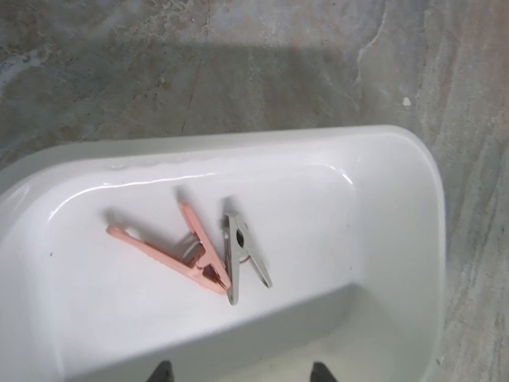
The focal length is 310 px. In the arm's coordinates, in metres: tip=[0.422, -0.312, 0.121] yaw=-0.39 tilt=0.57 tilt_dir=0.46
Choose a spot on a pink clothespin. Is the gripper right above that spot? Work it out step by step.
Pink clothespin: at (191, 272)
Going straight down, the gripper lands at: (177, 277)
Error right in the image ~ 0.007 m
Error up in the image ~ 0.004 m
Image right, in the arm's axes = (cos(yaw), sin(yaw)) = (cos(-0.39), sin(-0.39)) = (0.925, -0.380)
Image up, in the arm's axes = (-sin(yaw), cos(yaw)) = (0.380, 0.925)
Move = error right * image right + error up * image up = 0.007 * (0.925, -0.380) + 0.004 * (0.380, 0.925) = (0.008, 0.001) m
New position = tip + move = (0.422, -0.312) + (0.008, 0.001) = (0.430, -0.311) m
Distance to move = sqrt(0.008**2 + 0.001**2) = 0.008 m
Lined up (within 0.02 m)? 0.008 < 0.02, so yes
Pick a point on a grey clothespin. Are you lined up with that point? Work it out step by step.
Grey clothespin: at (244, 251)
Going straight down, the gripper lands at: (177, 277)
Error right in the image ~ 0.044 m
Error up in the image ~ 0.012 m
Image right, in the arm's axes = (cos(yaw), sin(yaw)) = (cos(-0.39), sin(-0.39)) = (0.925, -0.380)
Image up, in the arm's axes = (-sin(yaw), cos(yaw)) = (0.380, 0.925)
Move = error right * image right + error up * image up = 0.044 * (0.925, -0.380) + 0.012 * (0.380, 0.925) = (0.045, -0.006) m
New position = tip + move = (0.422, -0.312) + (0.045, -0.006) = (0.467, -0.318) m
Distance to move = sqrt(0.045**2 + (-0.006)**2) = 0.045 m
Lined up (within 0.02 m)? 0.045 >= 0.02, so no
